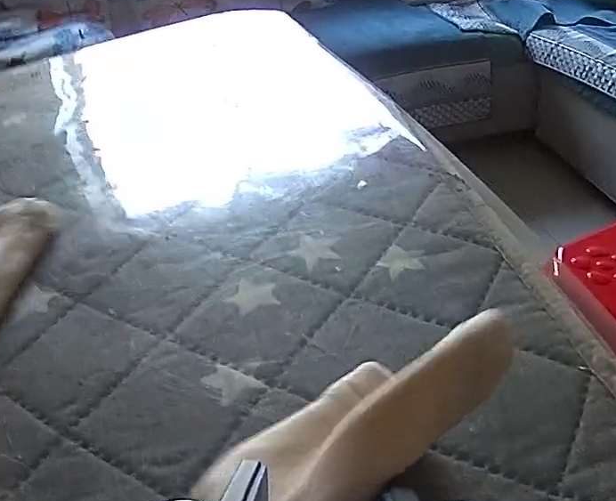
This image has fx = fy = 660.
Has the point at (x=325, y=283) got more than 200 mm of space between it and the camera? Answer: yes
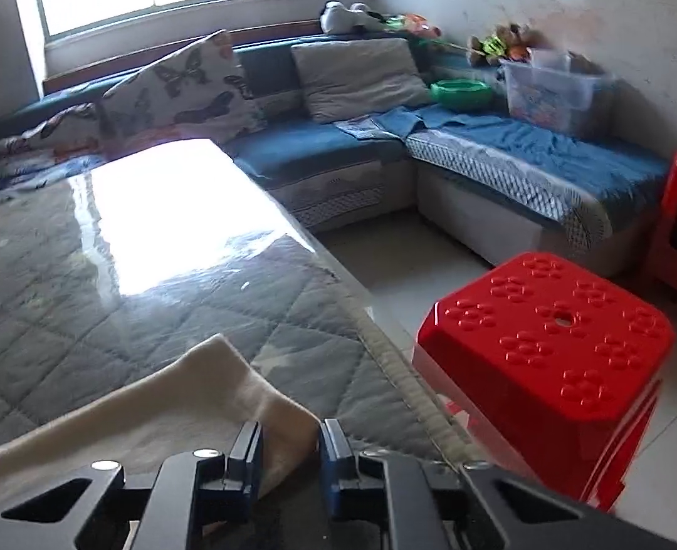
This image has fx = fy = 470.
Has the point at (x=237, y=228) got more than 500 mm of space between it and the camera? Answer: no
